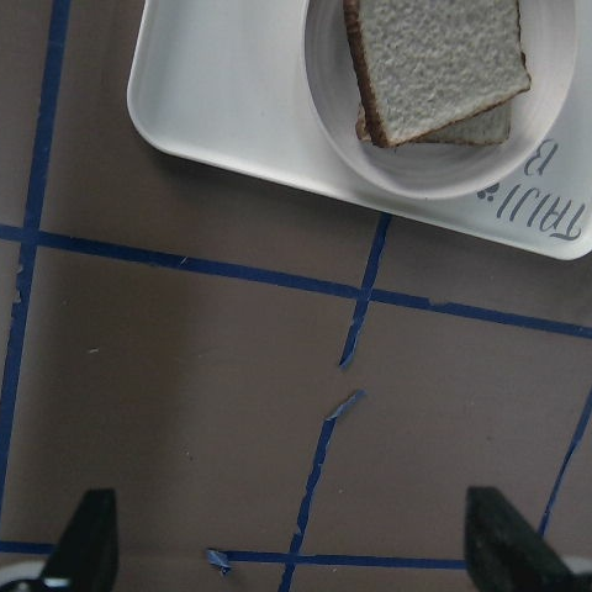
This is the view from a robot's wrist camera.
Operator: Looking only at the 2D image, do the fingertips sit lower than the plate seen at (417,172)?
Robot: Yes.
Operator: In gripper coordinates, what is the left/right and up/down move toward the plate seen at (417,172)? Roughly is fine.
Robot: Right by 4 inches, up by 5 inches.
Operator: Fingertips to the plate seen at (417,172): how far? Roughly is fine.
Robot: 12 inches.
